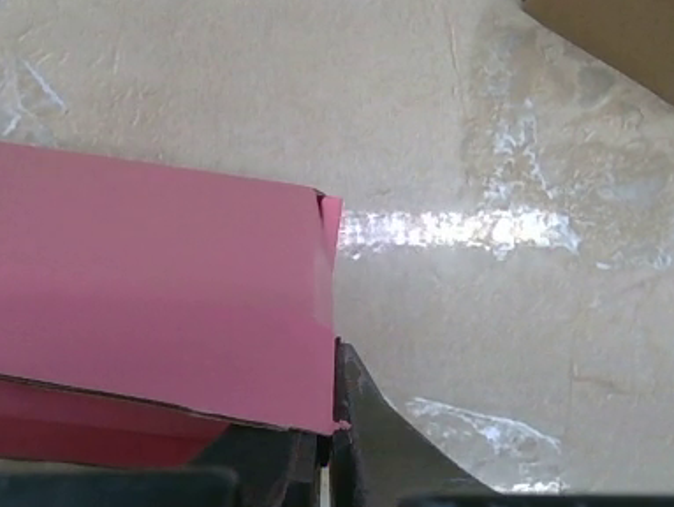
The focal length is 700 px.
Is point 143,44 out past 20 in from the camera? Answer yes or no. no
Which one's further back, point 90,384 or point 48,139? point 48,139
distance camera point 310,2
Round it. 9 in
